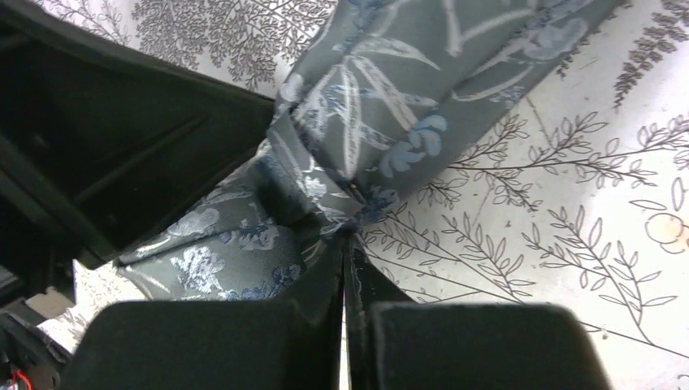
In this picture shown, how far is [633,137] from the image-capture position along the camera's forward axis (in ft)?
0.340

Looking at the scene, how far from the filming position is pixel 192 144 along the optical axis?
0.122 meters

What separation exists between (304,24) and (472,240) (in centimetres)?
10.7

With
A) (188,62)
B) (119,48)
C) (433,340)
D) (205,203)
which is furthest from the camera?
(188,62)

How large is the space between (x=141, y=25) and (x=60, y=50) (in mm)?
114

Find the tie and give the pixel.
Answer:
[390, 106]

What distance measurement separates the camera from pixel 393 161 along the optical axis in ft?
0.405

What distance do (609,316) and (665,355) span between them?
0.019 meters

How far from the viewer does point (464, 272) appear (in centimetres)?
13.5

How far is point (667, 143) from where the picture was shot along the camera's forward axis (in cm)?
10.1

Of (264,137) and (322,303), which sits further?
(264,137)

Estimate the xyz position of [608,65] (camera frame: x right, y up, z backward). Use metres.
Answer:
(0.077, 0.039, -0.102)

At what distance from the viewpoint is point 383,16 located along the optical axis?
110 mm

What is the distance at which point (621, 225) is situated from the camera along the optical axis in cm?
11.0

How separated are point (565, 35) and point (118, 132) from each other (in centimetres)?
13.4

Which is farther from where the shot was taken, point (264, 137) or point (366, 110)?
point (264, 137)

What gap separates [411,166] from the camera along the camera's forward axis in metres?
0.123

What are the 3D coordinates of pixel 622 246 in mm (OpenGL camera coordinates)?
(88, -15, -111)
